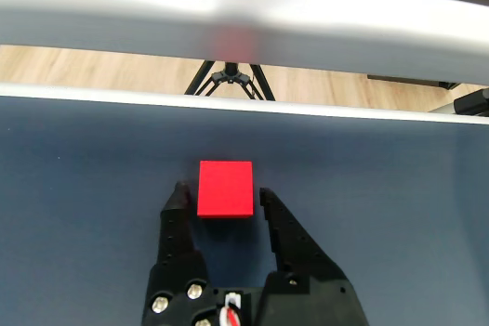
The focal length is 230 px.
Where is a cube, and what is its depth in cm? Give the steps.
Pixel: (225, 189)
Edge pixels: (225, 161), (225, 217)
Apparent size = 217 − 161 = 56 px
True size ≈ 3.3 cm
Depth = focal length × true size ÷ apparent size = 230 × 3.3 ÷ 56 = 13.6 cm
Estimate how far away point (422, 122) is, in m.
0.198
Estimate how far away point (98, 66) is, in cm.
97.6
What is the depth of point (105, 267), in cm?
14.3
